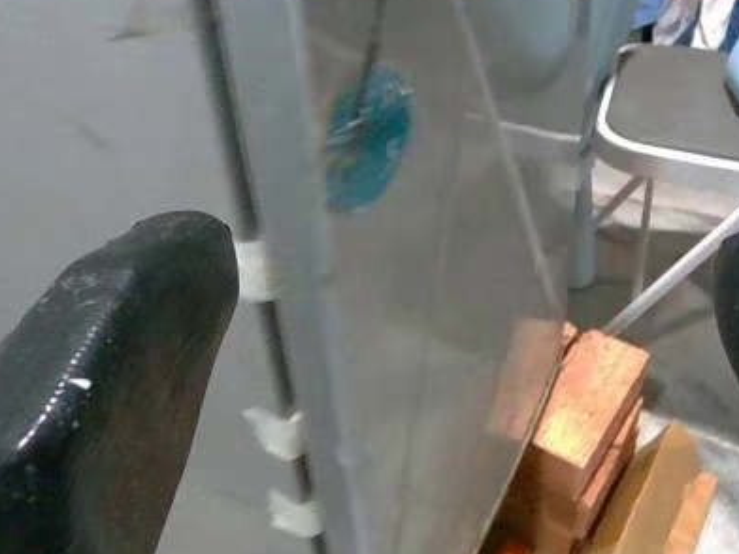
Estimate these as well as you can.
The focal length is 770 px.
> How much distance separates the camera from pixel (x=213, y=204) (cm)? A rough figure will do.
Approx. 36 cm.
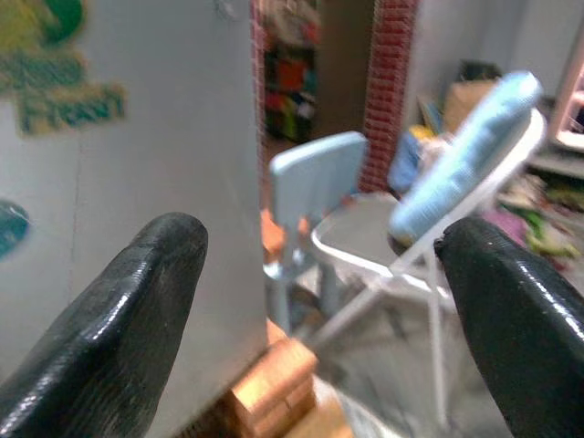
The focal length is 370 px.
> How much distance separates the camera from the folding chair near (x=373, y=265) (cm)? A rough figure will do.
Approx. 86 cm.
